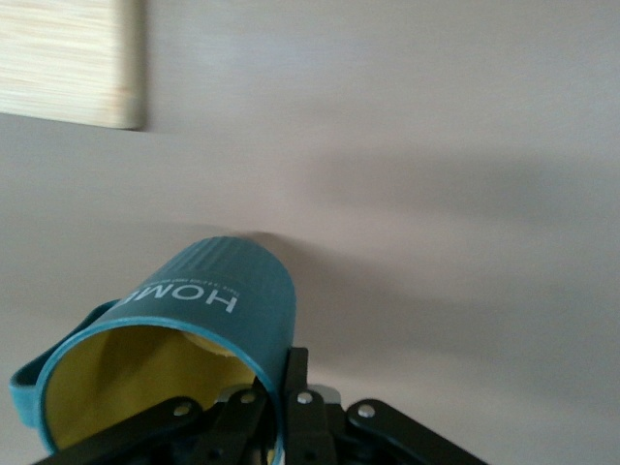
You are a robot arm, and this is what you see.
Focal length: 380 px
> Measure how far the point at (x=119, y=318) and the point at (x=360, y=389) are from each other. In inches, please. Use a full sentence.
As the crow flies, the point at (x=119, y=318) to the point at (x=360, y=389) is 7.5 inches.
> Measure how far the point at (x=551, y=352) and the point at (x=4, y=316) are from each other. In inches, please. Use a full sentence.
As the crow flies, the point at (x=551, y=352) to the point at (x=4, y=316) is 15.0 inches.
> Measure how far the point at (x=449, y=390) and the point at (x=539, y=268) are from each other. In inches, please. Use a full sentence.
As the crow flies, the point at (x=449, y=390) to the point at (x=539, y=268) is 3.8 inches.
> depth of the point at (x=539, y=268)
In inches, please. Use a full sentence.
In this image, the depth of the point at (x=539, y=268) is roughly 8.4 inches.
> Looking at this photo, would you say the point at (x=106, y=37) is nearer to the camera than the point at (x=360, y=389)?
yes
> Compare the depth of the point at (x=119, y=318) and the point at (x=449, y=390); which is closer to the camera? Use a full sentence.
The nearer to the camera, of the point at (x=119, y=318) and the point at (x=449, y=390), is the point at (x=119, y=318).
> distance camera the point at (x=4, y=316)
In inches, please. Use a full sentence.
From the lens, the point at (x=4, y=316) is about 11.0 inches away.
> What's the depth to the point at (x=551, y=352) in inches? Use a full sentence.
The camera depth at the point at (x=551, y=352) is 8.9 inches.
